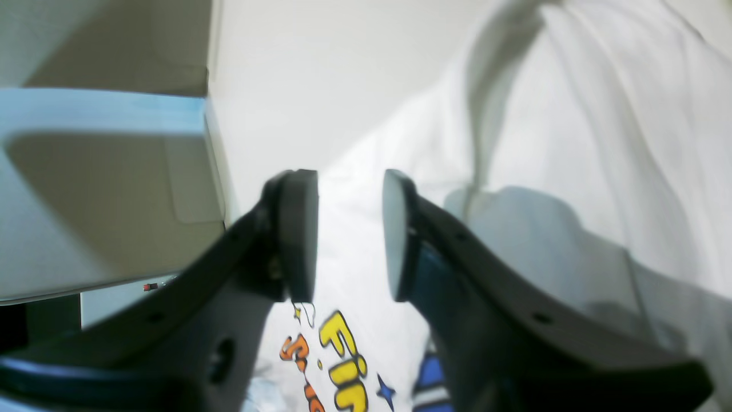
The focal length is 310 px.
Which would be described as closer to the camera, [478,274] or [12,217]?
[478,274]

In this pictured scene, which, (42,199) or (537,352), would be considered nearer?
(537,352)

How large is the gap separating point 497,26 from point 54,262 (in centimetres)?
73.3

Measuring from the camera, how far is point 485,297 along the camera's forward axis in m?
0.06

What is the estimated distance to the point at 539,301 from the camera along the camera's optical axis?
0.195ft

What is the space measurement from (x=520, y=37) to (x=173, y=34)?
0.65 m

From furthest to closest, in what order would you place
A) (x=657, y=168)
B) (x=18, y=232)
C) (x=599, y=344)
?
1. (x=18, y=232)
2. (x=657, y=168)
3. (x=599, y=344)

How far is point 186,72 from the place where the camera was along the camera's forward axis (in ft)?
2.09

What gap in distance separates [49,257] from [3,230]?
3.15 inches

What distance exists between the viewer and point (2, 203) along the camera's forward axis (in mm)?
518

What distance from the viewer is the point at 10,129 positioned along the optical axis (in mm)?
555

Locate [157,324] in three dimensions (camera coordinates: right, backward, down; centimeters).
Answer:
(-3.6, -5.4, 2.1)

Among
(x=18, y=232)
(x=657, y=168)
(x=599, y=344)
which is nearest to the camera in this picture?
(x=599, y=344)

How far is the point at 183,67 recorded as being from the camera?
24.66 inches

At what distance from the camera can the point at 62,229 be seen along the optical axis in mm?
547

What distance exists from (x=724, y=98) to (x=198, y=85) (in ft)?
2.55

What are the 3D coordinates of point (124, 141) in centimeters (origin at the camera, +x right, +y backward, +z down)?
(-48.7, -63.1, -13.1)

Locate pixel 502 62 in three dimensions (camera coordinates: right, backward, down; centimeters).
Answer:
(6.2, -14.1, -6.5)

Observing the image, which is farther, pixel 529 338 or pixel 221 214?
pixel 221 214

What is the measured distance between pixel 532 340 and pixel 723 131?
94 millimetres

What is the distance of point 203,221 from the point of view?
25.68 inches

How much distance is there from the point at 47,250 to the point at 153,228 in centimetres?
15.9

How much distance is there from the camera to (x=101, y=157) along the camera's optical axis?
1.986ft
